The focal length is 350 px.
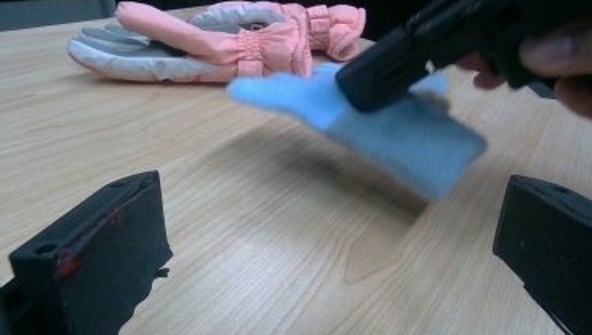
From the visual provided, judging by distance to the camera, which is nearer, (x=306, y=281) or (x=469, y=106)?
(x=306, y=281)

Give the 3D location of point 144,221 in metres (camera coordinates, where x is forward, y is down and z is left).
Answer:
(0.082, 0.013, 0.036)

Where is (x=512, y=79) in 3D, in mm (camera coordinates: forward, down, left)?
(156, -40, -98)

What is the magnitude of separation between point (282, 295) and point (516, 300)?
0.106 metres

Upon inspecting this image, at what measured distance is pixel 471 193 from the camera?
0.719 feet

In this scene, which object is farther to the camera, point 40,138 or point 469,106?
point 469,106

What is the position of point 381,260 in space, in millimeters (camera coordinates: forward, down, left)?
(167, 45, -42)

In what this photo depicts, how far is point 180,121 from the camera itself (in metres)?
0.261

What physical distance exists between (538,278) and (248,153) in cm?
18.6

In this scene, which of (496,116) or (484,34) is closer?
(484,34)

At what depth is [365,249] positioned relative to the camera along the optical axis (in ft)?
0.566

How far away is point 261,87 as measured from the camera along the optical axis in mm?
190

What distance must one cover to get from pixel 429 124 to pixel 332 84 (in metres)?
0.054

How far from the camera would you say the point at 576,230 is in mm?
62

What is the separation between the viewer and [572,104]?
0.178 m

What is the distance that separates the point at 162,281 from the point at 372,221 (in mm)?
109

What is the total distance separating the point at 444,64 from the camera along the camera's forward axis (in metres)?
0.154

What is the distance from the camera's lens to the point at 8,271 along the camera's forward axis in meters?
0.144

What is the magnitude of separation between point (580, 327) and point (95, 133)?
0.864 ft

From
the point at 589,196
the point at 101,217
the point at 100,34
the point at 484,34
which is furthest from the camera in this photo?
the point at 100,34

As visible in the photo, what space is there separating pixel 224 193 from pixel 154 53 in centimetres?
17.1

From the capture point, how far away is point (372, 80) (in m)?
0.167

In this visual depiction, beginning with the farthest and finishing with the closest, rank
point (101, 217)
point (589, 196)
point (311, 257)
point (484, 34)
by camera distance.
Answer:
point (589, 196) > point (311, 257) > point (484, 34) > point (101, 217)
